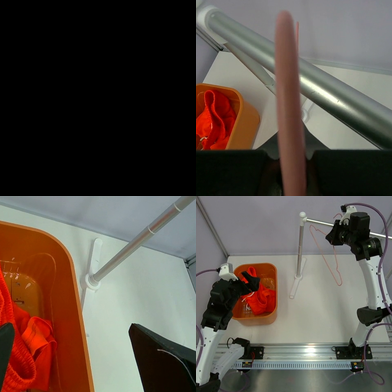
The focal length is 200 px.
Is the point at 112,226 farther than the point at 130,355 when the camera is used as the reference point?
Yes

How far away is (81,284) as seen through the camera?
23.36 inches

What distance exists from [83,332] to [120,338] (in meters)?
0.271

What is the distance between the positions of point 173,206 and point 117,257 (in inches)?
6.40

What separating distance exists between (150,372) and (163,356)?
21 millimetres

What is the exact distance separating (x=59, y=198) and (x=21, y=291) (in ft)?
1.085

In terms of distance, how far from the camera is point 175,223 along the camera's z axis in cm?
80.6

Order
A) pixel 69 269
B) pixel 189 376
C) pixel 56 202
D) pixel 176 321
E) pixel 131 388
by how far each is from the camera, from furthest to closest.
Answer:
pixel 176 321 > pixel 56 202 > pixel 131 388 > pixel 69 269 > pixel 189 376

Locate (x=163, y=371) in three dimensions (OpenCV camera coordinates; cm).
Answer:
(3.1, 3.8, 9.9)

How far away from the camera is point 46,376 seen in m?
0.382

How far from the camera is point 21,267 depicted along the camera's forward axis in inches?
18.08

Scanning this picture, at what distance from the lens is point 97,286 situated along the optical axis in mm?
599

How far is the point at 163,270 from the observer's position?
0.859 m

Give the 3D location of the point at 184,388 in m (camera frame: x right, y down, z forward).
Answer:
(0.034, 0.037, 0.081)

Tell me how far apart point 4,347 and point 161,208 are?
741mm

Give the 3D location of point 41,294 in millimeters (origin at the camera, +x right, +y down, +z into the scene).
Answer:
(-140, 2, 484)

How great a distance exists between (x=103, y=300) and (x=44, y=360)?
289 millimetres

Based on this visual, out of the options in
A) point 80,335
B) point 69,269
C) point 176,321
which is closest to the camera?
point 80,335

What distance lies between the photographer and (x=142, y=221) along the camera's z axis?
767 millimetres

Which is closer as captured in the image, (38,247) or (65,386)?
(65,386)

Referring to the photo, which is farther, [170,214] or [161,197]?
[161,197]

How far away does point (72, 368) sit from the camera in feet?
1.139

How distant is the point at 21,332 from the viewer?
35.0 cm
